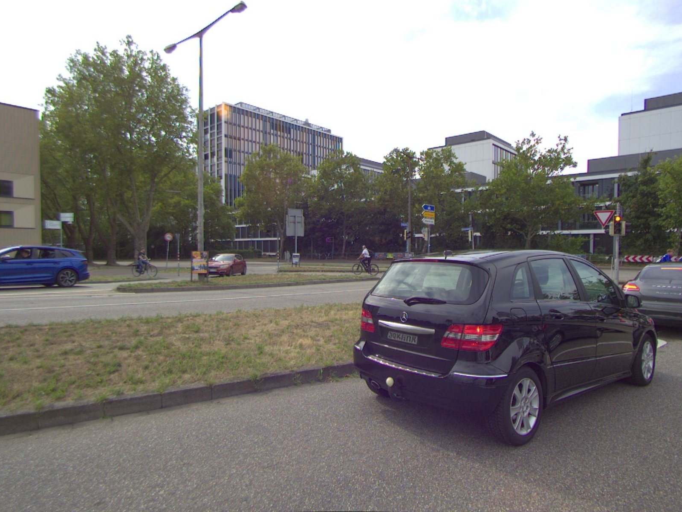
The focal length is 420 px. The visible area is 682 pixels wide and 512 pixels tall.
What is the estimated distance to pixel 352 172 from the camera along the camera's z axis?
53.0 meters

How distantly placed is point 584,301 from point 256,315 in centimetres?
520

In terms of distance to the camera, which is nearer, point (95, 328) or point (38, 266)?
point (95, 328)

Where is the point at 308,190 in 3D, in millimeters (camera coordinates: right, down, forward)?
(-4817, -9317, 62513)

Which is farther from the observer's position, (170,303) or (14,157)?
(14,157)

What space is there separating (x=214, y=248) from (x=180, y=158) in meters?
34.0

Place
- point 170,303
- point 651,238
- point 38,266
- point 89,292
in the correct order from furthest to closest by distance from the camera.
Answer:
1. point 651,238
2. point 38,266
3. point 89,292
4. point 170,303

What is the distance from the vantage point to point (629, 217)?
38.0 m

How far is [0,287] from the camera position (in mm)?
14968

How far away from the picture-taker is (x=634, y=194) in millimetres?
37803

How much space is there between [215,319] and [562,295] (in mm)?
5230

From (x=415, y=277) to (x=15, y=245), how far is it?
157ft

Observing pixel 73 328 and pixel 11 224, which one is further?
pixel 11 224

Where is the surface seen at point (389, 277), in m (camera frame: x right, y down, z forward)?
(0.53, 0.22, 4.53)

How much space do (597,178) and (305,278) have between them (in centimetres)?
5297

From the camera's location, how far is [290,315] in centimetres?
778

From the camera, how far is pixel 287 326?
23.1ft

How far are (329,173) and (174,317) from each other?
48.3 metres

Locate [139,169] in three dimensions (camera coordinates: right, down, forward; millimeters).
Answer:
(-22987, -9505, 48247)

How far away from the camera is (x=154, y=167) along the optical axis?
43638 millimetres

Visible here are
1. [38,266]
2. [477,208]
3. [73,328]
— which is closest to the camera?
[73,328]

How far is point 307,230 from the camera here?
201ft

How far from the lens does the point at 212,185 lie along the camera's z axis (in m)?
78.3
